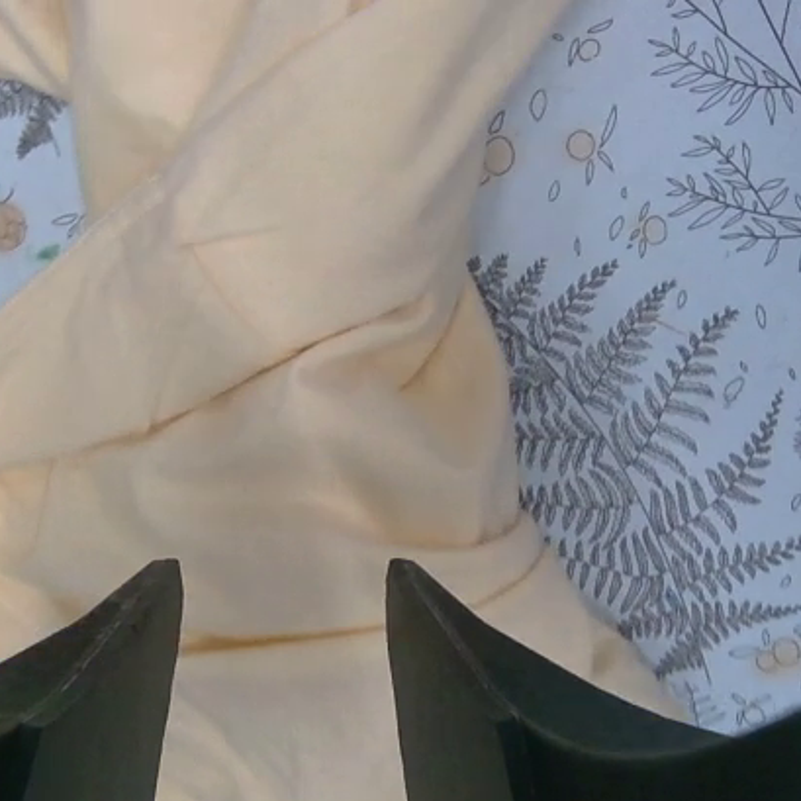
<question>If the robot's leftward approach in the camera view was meant to end in line with the bare floral table covering at (694, 265), which error did it make, stopped short or overshot?</question>
<answer>overshot</answer>
<question>Compared with the spot now at the image centre, does the bare floral table covering at (694, 265) slip out of the picture earlier or later when the camera turns left?</question>
<answer>earlier</answer>
<question>Which side of the cloth at (245, 386) do I nudge, right or left, so it ends up farther from the middle of the image?</question>
<answer>right</answer>
